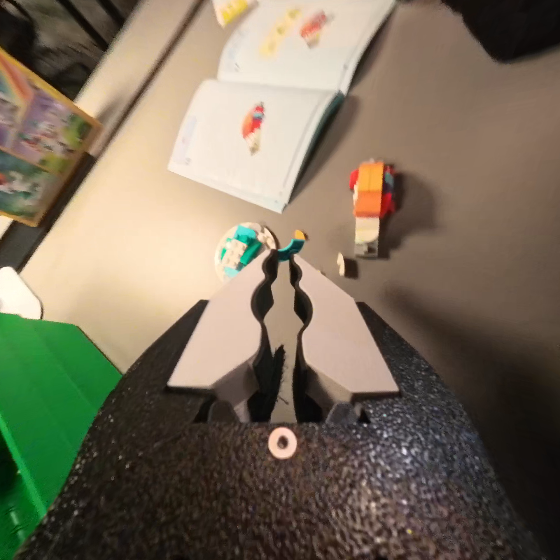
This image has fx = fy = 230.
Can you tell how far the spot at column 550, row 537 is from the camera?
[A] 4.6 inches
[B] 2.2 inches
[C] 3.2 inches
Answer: A
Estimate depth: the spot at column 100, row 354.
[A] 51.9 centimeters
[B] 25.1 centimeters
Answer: B
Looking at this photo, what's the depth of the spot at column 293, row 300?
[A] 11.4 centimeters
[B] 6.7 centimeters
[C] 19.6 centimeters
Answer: C
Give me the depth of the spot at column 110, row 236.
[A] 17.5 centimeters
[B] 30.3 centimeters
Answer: B
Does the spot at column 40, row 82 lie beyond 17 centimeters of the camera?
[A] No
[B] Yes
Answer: B
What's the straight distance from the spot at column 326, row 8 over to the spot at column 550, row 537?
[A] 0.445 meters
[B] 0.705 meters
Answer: A
